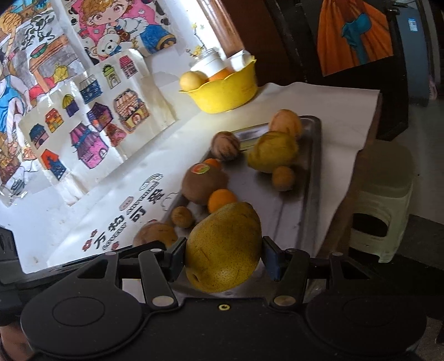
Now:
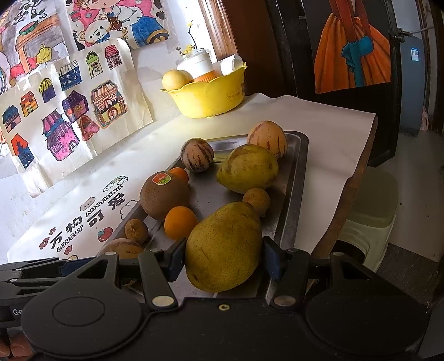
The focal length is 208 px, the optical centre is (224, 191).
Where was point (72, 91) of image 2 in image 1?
[94, 103]
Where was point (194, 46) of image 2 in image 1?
[203, 47]
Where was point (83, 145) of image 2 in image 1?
[113, 151]
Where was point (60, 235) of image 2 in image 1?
[103, 235]
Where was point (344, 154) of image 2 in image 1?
[354, 130]
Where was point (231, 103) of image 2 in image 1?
[247, 95]
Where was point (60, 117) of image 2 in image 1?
[86, 128]
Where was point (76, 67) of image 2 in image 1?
[95, 80]
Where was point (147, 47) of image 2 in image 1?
[158, 53]
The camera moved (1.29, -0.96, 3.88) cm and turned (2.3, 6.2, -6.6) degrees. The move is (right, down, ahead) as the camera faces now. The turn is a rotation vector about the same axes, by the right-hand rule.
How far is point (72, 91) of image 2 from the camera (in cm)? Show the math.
Same point in image 1: (94, 103)
Lens distortion: too large to triangulate
Depth by eye ≈ 32.8 cm
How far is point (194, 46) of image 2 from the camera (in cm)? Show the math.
Same point in image 1: (203, 47)
Lens distortion: too large to triangulate
Depth by eye ≈ 45.2 cm
